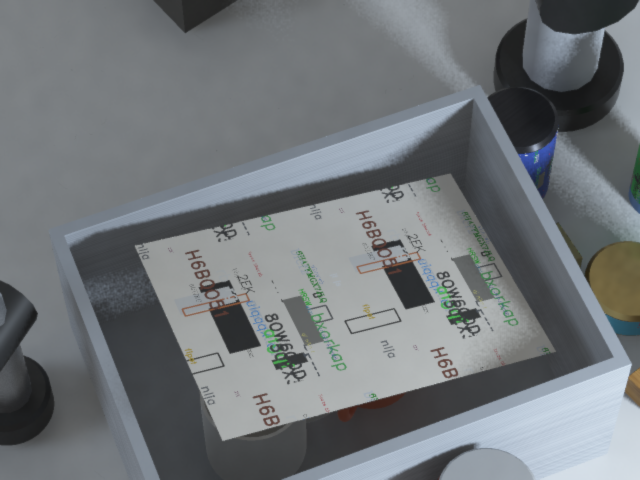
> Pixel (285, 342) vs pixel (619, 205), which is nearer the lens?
pixel (285, 342)
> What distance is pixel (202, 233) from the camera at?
1.71 m
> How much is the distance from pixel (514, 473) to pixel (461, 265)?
0.20 m
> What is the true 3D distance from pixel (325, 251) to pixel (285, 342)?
0.11 m
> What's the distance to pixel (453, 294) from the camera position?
1.70 m
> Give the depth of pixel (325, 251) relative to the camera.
1.71 m
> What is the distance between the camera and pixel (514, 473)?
1.61 m
